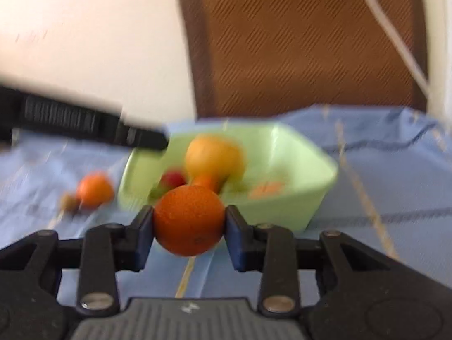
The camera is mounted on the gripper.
Input: If the small orange fruit at (189, 217) were put where the yellow fruit at (209, 155) is and the yellow fruit at (209, 155) where the small orange fruit at (189, 217) is, would the yellow fruit at (209, 155) be moving toward the camera?
Output: yes
Input: If the arm drove the camera straight at either of the yellow fruit at (209, 155) or the small orange fruit at (189, 217) at the same speed, which would leave more time to stop before impact?
Output: the yellow fruit
